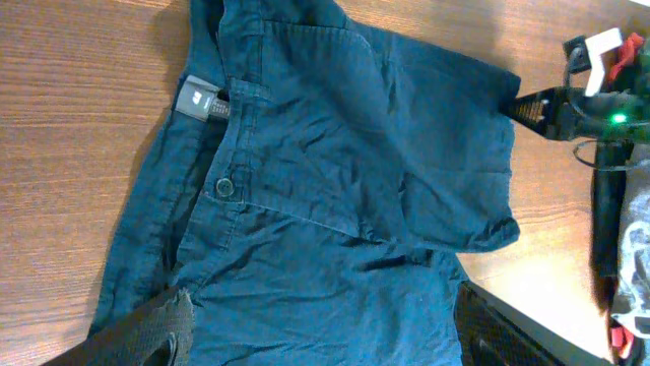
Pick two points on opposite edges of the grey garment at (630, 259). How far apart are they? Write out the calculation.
Physical size ≈ 31.6 cm
Endpoints: (630, 171), (630, 330)
Size in pixels = 330 − 171 = 159 px
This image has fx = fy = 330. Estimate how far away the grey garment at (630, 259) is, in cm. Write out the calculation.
Depth = focal length × physical size / size in pixels = 330 × 31.6 / 159 = 65.6 cm
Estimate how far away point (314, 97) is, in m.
0.346
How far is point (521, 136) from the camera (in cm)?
53.4
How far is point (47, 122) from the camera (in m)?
0.262
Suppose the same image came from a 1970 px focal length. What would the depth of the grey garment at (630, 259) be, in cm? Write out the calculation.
Depth = focal length × physical size / size in pixels = 1970 × 31.6 / 159 = 391.5 cm
